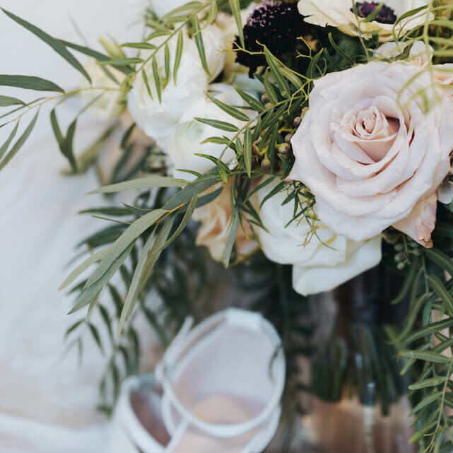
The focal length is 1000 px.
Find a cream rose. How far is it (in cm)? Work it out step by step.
Location: (377, 148)
Edges: (362, 239), (390, 63)
Span in the image = sqrt((390 - 362)^2 + (239 - 63)^2) = 178 px
Actual span: about 8.8 cm
Depth = focal length * actual span / span in the image = 1000 * 8.8 / 178 = 49.4 cm
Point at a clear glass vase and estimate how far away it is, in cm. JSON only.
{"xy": [362, 396], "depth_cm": 62.0}
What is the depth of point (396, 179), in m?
0.484
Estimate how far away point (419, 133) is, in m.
0.484
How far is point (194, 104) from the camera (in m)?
0.538
